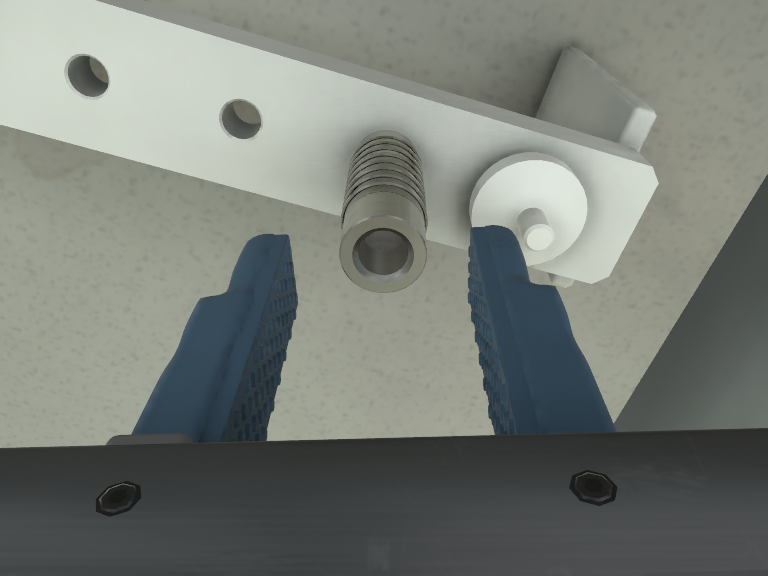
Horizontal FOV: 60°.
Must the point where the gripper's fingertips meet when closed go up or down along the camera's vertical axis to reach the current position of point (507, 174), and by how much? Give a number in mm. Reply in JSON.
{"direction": "up", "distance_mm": 33}

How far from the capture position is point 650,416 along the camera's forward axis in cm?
60.1

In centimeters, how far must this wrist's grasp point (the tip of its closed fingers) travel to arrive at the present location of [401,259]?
1.8

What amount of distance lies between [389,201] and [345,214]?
1.7 cm

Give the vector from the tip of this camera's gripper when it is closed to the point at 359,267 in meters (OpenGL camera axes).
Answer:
(-0.006, 0.000, -0.012)

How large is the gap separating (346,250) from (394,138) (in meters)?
0.06

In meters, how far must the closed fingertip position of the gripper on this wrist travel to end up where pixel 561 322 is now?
0.06

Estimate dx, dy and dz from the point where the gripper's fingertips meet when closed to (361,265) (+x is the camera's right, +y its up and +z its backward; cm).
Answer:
(-0.5, 0.1, -1.3)

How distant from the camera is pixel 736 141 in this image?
373 millimetres

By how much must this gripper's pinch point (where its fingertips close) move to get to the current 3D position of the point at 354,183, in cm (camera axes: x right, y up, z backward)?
(-0.8, 2.6, -3.4)

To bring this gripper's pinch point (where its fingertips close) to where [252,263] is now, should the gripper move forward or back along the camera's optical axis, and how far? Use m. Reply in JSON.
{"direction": "back", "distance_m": 0.019}

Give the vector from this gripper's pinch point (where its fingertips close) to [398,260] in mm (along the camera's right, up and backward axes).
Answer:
(5, 2, -18)

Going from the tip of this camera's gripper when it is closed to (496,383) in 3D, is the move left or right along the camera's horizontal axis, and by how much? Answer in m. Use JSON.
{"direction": "right", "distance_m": 0.020}

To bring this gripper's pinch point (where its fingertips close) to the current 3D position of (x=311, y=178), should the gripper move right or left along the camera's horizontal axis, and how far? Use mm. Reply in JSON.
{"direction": "left", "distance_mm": 25}

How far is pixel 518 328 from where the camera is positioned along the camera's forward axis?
11.8 centimetres

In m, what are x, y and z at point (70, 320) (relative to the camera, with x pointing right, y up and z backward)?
(-0.207, -0.022, -0.440)

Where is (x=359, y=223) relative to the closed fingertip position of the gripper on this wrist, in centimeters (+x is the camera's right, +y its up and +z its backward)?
(-0.6, 1.1, -0.5)

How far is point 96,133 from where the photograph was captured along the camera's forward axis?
0.23 meters

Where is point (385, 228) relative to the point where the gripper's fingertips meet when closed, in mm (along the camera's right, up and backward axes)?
(1, 10, -6)

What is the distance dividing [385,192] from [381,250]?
18mm
